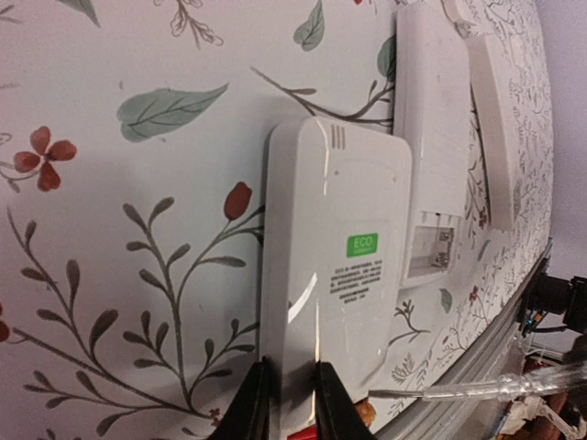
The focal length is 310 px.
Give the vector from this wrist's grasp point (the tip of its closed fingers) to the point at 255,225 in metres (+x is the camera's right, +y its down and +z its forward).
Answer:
(-0.011, -0.049, 0.000)

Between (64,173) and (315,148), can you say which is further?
(315,148)

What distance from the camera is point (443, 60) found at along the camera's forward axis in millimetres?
119

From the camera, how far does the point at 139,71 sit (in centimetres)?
6.8

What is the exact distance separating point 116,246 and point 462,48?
0.177 meters

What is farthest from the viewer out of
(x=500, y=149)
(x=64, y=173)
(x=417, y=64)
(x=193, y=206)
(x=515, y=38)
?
(x=515, y=38)

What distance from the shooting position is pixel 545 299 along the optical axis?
39.0 cm

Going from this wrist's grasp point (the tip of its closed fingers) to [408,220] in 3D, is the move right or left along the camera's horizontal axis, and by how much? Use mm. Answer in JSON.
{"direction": "right", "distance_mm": 45}

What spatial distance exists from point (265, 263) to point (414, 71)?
9.6 centimetres

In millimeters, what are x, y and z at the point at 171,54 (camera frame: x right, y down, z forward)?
(-32, -43, 72)

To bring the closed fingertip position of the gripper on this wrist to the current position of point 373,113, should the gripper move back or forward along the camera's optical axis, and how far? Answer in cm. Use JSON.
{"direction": "forward", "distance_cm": 2.6}

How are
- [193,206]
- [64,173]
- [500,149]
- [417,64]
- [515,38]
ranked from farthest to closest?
[515,38]
[500,149]
[417,64]
[193,206]
[64,173]

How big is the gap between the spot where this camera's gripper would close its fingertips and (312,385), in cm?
1.9

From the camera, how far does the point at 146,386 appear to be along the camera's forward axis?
7.7 centimetres

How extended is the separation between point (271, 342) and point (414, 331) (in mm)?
110

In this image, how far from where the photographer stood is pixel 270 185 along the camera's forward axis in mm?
87

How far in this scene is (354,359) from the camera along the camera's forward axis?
105 mm

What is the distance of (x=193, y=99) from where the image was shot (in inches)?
3.05

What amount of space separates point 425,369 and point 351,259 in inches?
5.76

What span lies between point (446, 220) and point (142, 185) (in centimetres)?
12.6

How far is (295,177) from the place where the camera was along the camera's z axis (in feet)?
0.265

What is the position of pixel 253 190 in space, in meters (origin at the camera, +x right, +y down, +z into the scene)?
(-0.011, -0.008, 0.092)

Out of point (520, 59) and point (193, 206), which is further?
point (520, 59)

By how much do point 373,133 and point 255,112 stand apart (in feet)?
0.123

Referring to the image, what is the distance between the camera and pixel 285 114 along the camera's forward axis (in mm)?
95

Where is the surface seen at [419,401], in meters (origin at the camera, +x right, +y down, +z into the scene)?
(0.095, 0.137, 0.191)

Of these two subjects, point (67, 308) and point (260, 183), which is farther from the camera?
point (260, 183)
